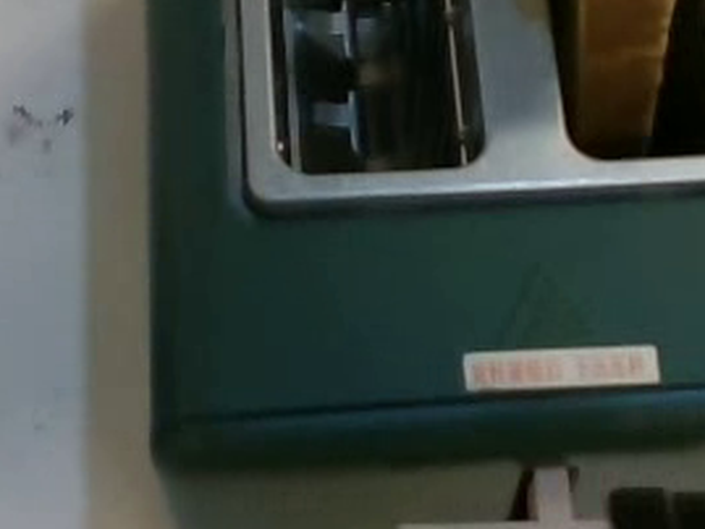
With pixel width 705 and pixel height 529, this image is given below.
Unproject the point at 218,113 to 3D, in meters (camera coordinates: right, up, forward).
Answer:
(-0.022, 0.025, 0.265)

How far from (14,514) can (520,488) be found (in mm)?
180

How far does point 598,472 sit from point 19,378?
20.4 cm

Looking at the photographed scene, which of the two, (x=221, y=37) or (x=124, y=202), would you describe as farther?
(x=124, y=202)

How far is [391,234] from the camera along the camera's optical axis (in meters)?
0.254

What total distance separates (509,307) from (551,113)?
0.036 metres

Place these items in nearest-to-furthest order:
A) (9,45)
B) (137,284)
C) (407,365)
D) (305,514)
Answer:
(407,365), (305,514), (137,284), (9,45)

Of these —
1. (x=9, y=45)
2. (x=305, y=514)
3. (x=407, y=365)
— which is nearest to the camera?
(x=407, y=365)

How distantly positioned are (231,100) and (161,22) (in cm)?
2.2

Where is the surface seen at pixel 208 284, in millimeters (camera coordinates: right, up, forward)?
(-23, -3, 252)

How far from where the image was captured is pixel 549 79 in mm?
267

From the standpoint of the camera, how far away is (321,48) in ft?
1.202

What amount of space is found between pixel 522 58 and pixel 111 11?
0.220 metres

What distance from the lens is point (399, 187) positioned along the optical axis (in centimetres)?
25.7

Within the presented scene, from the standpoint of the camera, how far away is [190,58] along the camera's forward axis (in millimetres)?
271

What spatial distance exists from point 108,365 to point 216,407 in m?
0.177

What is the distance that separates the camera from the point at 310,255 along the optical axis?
0.253 metres

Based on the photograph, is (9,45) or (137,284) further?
(9,45)

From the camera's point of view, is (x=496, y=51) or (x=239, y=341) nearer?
(x=239, y=341)

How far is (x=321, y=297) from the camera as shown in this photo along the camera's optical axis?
9.85 inches

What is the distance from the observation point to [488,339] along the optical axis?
24.7 centimetres

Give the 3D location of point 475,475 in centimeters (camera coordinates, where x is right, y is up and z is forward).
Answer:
(2.0, -3.4, 25.3)

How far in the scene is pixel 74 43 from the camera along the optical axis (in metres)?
0.458
